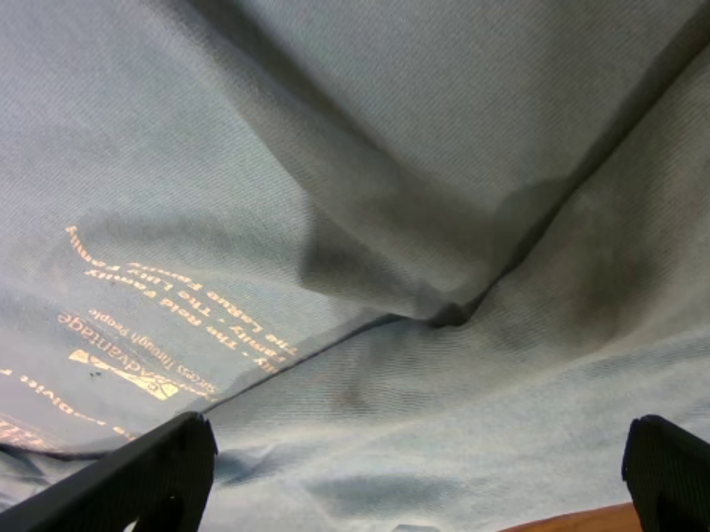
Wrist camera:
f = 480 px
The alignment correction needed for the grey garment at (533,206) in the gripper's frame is 3 cm to the right and 4 cm up.
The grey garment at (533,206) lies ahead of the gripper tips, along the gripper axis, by 4 cm.
